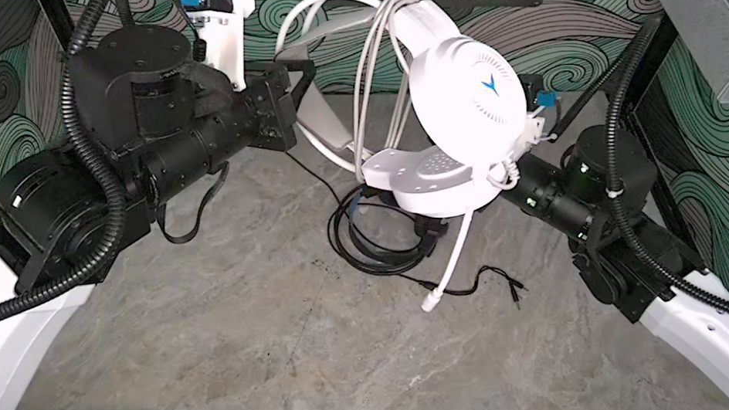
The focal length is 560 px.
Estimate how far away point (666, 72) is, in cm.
117.3
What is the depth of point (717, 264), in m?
1.02
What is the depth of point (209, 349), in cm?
88.4
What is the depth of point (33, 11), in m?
1.04
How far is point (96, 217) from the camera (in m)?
0.35
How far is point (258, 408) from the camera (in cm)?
82.9
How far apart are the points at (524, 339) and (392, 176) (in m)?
0.57
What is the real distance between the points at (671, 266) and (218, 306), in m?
0.68
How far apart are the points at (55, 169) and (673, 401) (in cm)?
90.7
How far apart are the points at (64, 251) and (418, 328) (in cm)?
68.4
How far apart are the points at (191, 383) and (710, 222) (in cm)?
95.0
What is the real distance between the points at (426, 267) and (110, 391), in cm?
53.4
